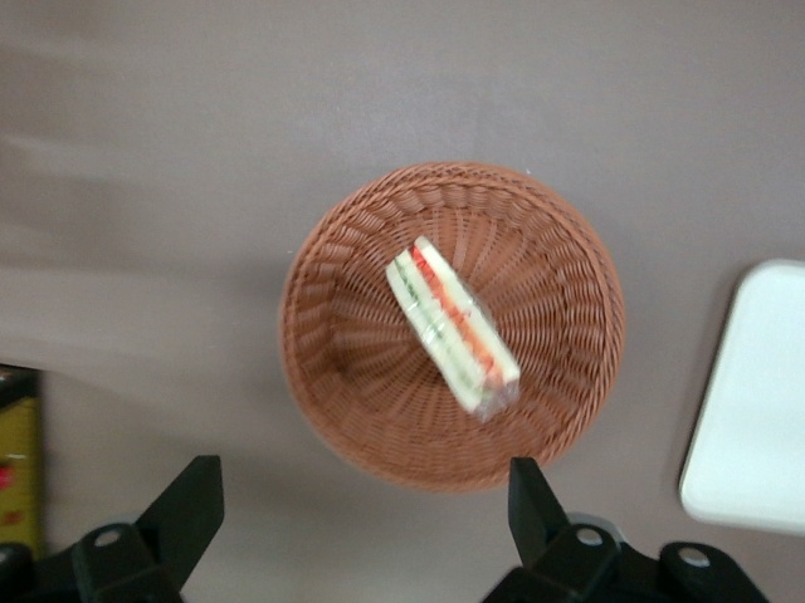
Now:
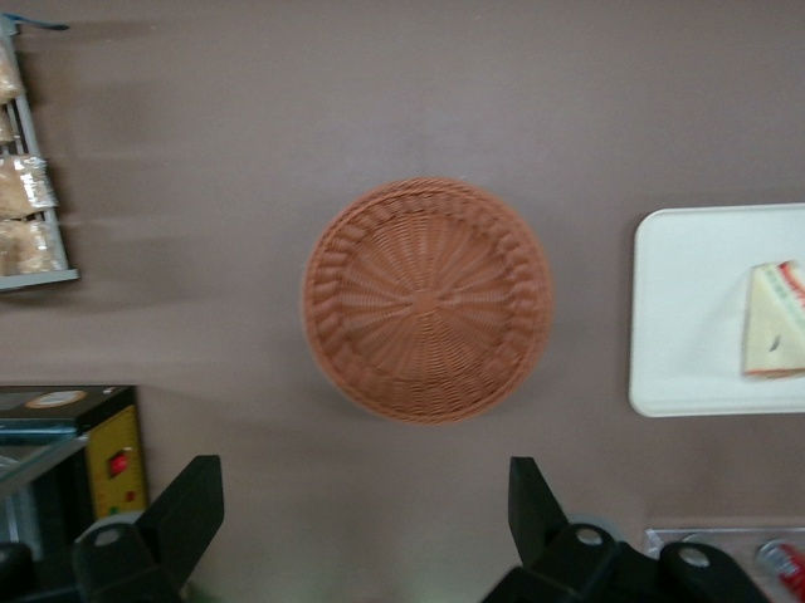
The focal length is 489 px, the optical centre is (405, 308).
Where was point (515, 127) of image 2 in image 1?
[613, 116]
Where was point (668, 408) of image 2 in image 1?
[724, 510]
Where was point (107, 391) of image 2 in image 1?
[1, 378]
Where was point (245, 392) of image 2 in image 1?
[190, 403]
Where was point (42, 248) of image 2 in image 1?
out of view
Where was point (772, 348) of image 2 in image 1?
out of view
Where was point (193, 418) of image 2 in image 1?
[115, 424]
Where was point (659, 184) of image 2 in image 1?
[786, 228]
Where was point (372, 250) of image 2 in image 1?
[390, 249]
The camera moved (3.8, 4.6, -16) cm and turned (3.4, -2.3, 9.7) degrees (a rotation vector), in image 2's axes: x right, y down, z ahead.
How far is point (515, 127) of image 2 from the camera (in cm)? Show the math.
In image 1: (613, 116)
Lens distortion: small
Corrected for the turn = (613, 116) rotated by (-3.4, 2.3, -9.7) degrees = (598, 112)
Shift in x = 598 − 515 = 83 px
Pixels from centre = 598 − 405 = 193 px
Depth = (focal length × move right − pixels from centre × move ahead) ÷ shift = (489 × 3.8 − 193 × (-16)) ÷ 83 = (1858.2 − (-3088)) ÷ 83 = 4946.2 ÷ 83 = 59.6 cm
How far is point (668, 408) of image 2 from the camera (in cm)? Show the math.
In image 1: (724, 510)
Lens distortion: small
Corrected for the turn = (724, 510) rotated by (-3.4, 2.3, -9.7) degrees = (795, 489)
Shift in x = 795 − 668 = 127 px
Pixels from centre = 795 − 405 = 390 px
Depth = (focal length × move right − pixels from centre × move ahead) ÷ shift = (489 × 3.8 − 390 × (-16)) ÷ 127 = (1858.2 − (-6240)) ÷ 127 = 8098.2 ÷ 127 = 63.8 cm
